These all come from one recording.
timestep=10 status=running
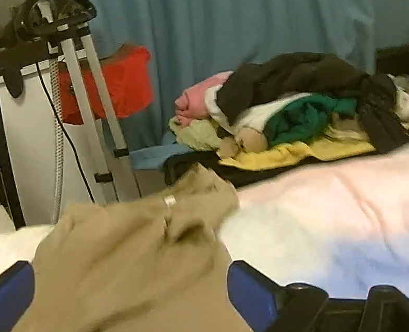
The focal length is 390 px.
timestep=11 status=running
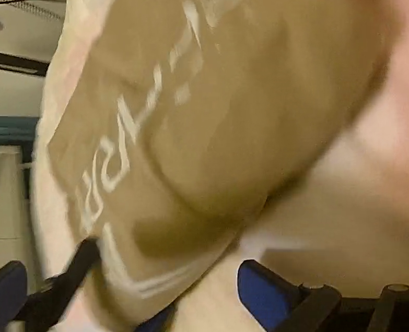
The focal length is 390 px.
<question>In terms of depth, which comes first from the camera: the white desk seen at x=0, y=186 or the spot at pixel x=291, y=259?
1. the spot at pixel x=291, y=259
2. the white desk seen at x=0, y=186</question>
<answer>1.</answer>
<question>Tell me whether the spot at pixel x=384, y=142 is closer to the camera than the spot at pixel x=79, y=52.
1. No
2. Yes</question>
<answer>2.</answer>
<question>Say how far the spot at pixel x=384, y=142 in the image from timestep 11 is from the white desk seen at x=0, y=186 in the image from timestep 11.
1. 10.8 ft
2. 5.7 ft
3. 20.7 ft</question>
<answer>2.</answer>
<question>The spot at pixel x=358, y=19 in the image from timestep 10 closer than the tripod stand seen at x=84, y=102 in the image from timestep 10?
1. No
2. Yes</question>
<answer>1.</answer>
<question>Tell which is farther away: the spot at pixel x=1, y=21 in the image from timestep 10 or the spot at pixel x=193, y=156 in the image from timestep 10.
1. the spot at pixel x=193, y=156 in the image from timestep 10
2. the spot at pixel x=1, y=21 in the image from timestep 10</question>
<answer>2.</answer>
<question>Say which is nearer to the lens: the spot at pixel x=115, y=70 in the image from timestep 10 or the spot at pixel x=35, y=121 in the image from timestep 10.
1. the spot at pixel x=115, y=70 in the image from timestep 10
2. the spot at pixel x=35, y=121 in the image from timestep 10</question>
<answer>1.</answer>
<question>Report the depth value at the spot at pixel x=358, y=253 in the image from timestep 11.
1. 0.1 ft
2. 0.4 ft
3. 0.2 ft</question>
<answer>2.</answer>
